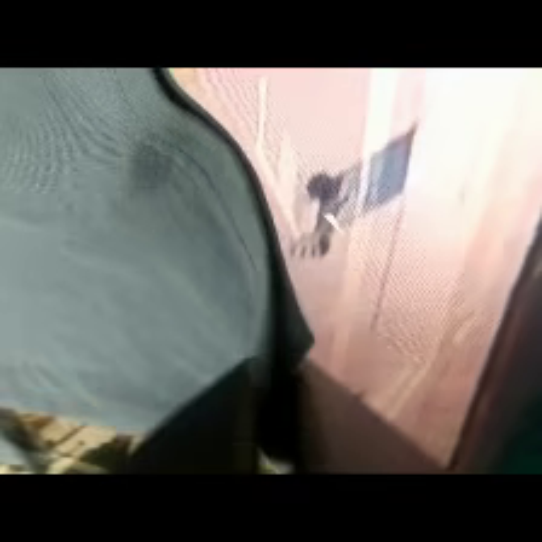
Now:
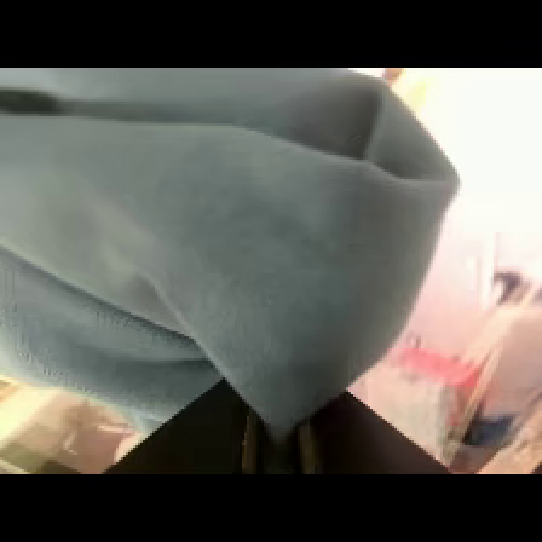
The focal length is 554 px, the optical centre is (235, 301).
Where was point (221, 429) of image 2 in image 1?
on the gripper
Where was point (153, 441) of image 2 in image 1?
on the gripper
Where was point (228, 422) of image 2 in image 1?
on the gripper
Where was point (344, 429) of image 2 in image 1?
on the gripper
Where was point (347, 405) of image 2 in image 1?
on the gripper
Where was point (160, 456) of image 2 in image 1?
on the gripper
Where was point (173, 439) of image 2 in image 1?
on the gripper
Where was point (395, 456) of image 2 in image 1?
on the gripper
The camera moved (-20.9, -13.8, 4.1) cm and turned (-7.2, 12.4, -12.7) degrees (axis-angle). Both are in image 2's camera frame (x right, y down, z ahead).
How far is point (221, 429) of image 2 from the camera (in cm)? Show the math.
In image 1: it moves with the camera, so can't triangulate
Depth ≈ 12.0 cm
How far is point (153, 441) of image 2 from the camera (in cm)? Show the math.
In image 1: it moves with the camera, so can't triangulate
Depth ≈ 11.5 cm
